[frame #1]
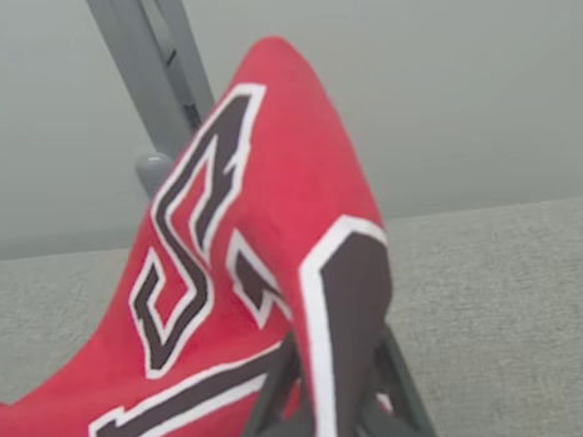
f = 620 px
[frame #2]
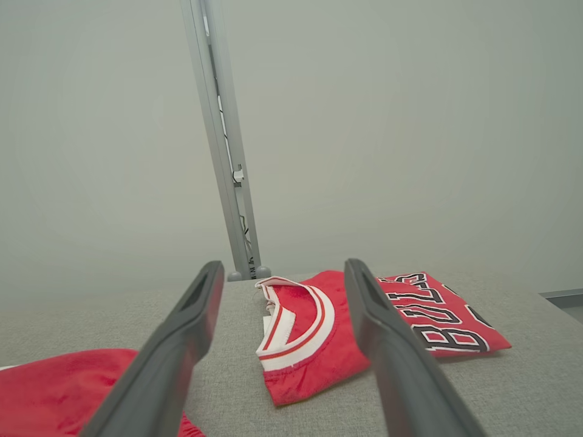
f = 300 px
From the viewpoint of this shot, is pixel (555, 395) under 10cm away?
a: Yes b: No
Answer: b
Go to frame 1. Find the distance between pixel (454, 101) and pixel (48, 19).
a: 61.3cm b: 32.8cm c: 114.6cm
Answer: b
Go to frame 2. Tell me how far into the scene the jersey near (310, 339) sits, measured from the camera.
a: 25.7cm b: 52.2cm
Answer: a
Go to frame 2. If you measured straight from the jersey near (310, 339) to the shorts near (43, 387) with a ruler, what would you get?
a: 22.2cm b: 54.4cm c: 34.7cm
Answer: a
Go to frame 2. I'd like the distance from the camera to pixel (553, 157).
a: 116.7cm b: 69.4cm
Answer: b
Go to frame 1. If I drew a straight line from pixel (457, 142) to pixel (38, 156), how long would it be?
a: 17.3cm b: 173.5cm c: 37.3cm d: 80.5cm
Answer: c
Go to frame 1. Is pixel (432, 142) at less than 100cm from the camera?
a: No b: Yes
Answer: b
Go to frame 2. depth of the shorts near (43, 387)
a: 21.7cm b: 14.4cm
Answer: a
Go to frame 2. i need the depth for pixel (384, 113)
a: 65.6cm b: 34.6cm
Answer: a
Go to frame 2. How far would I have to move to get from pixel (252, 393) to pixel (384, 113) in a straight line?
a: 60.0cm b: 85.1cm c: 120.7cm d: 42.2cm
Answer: a
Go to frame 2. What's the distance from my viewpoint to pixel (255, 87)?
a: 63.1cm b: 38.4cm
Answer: a
